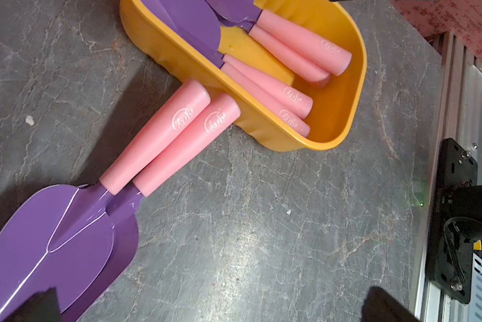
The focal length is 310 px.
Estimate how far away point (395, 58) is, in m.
0.471
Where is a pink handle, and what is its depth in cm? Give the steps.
Pixel: (190, 99)
Edges: (106, 188), (202, 86)
Apparent size = √((202 - 106)² + (188 - 86)²) = 140 px
Physical size ≈ 10.1 cm
Distance = focal length · physical size / apparent size = 310 · 10.1 / 140 = 22.4 cm
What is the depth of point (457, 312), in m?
0.382
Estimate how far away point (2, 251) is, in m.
0.199
